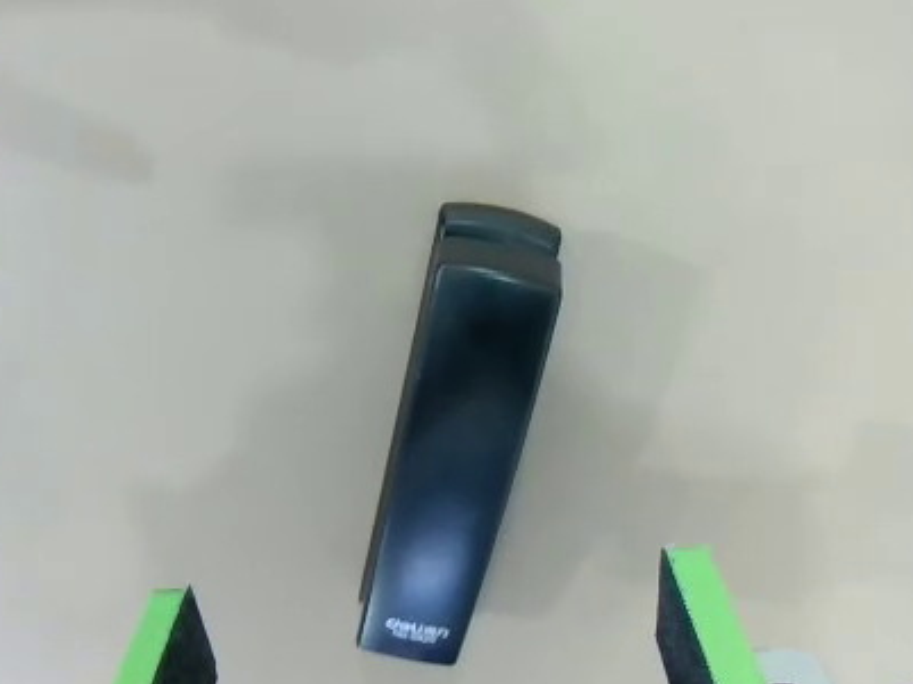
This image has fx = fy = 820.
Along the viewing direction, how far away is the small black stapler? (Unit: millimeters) 182 millimeters.
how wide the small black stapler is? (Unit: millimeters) 29 millimeters.
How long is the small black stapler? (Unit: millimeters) 122 millimeters.
